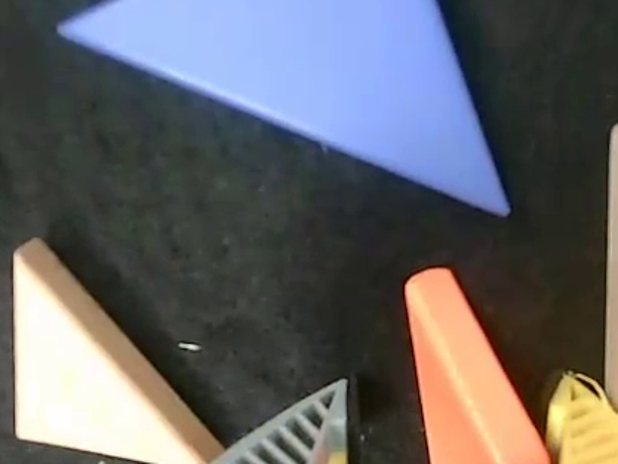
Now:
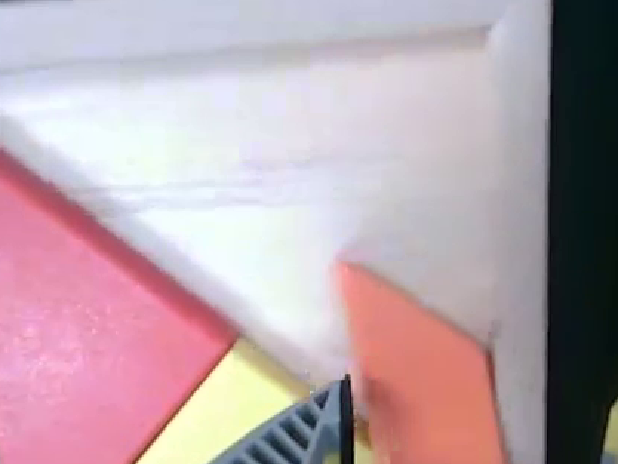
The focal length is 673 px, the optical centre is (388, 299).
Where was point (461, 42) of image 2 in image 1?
out of view
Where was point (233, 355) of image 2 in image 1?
out of view
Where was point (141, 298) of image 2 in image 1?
out of view
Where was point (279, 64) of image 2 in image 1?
out of view
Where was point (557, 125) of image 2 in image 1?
out of view
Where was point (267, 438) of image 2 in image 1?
on the gripper
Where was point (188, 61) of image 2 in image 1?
out of view
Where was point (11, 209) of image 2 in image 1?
out of view
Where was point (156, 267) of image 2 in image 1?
out of view
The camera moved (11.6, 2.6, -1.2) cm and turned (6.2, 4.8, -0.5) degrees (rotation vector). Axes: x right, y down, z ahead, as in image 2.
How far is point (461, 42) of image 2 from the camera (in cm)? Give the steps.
In image 1: out of view, so can't triangulate
Depth ≈ 12.1 cm
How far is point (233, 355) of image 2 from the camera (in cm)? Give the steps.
In image 1: out of view, so can't triangulate
Depth ≈ 13.1 cm
